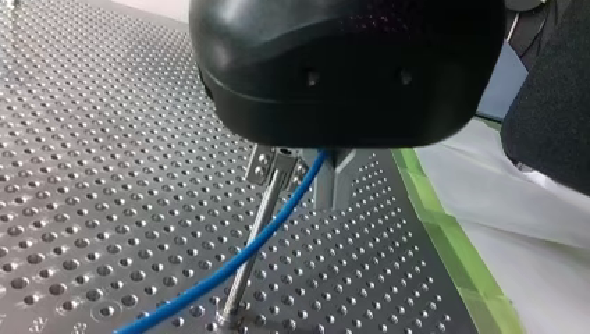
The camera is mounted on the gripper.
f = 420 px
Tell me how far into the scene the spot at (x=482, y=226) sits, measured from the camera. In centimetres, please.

48.1 cm

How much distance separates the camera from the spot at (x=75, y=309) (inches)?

9.3 in

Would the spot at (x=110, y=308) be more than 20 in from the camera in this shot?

no

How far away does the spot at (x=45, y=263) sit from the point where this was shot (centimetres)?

25.5 cm

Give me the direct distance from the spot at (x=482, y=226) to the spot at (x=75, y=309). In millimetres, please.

412 mm

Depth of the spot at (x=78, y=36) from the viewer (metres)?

0.561 m

